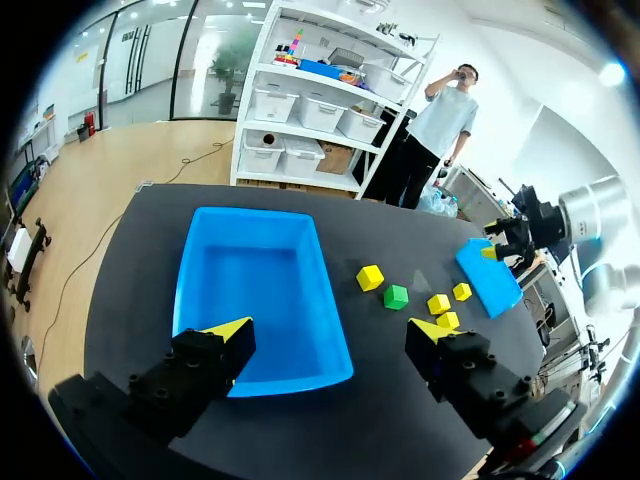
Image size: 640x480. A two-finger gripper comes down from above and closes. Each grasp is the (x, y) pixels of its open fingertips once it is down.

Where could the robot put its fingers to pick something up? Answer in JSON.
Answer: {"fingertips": [[373, 295], [410, 306]]}

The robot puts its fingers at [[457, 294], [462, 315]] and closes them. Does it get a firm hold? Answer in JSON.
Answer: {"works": false, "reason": "finger_hits_object"}

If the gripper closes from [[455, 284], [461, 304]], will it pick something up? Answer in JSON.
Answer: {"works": true}

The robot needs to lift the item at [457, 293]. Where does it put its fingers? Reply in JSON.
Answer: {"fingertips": [[453, 283], [466, 304]]}

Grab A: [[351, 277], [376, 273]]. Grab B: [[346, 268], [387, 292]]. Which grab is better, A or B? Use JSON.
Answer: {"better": "A", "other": "blocked"}

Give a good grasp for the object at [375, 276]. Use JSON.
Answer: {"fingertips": [[358, 264], [375, 299]]}

